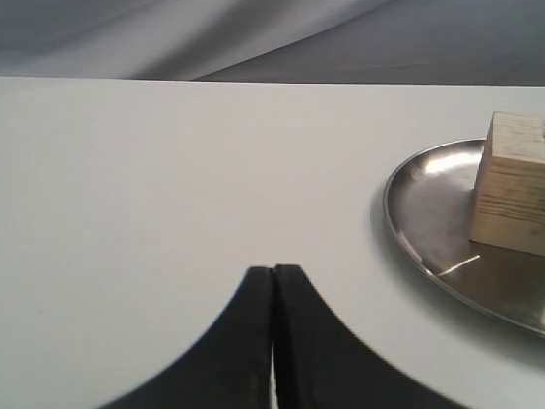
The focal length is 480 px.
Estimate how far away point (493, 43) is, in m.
1.061
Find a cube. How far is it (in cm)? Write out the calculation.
Position in the image: (528, 186)
Endpoints: (526, 252), (542, 118)
Size in the image = √((542 - 526)² + (252 - 118)²) = 135 px
True size ≈ 10.8 cm
Distance from the camera = focal length × true size / size in the image = 480 × 10.8 / 135 = 38.4 cm
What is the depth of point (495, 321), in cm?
32.8
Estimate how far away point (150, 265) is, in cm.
38.6
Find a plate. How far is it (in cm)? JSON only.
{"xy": [430, 223], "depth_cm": 40.9}
